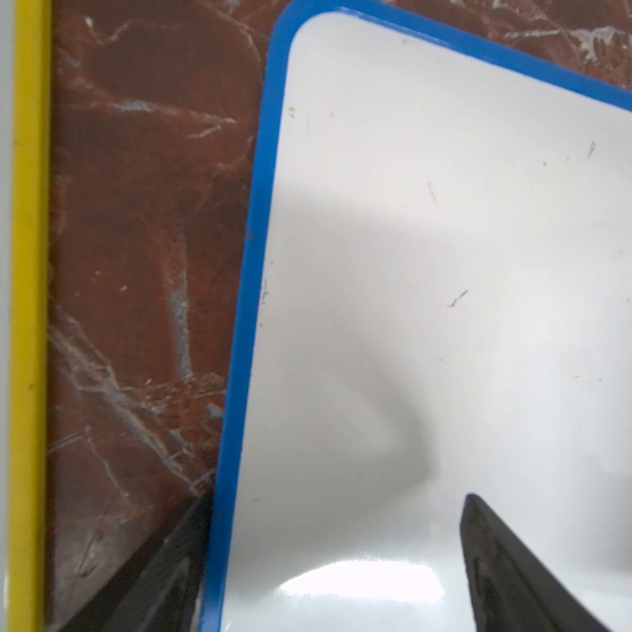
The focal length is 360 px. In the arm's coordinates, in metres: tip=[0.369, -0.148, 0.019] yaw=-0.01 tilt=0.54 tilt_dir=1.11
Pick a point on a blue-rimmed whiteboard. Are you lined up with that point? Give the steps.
Blue-rimmed whiteboard: pixel (515, 257)
Going straight down, the gripper lands at: (322, 501)
Gap right in the image ≈ 0.061 m
Gap up in the image ≈ 0.068 m
Image right, in the arm's axes = (cos(yaw), sin(yaw)) = (cos(-0.01), sin(-0.01)) = (1.000, -0.010)
Image up, in the arm's axes = (-sin(yaw), cos(yaw)) = (0.010, 1.000)
Move = gap right · image right + gap up · image up = 0.061 · (1.000, -0.010) + 0.068 · (0.010, 1.000) = (0.062, 0.067) m
New position = tip + move = (0.369, -0.148) + (0.062, 0.067) = (0.431, -0.081) m
Length of the move = √(0.062² + 0.067²) = 0.091 m
Lined up (within 0.02 m)? 0.091 ≥ 0.02, so no
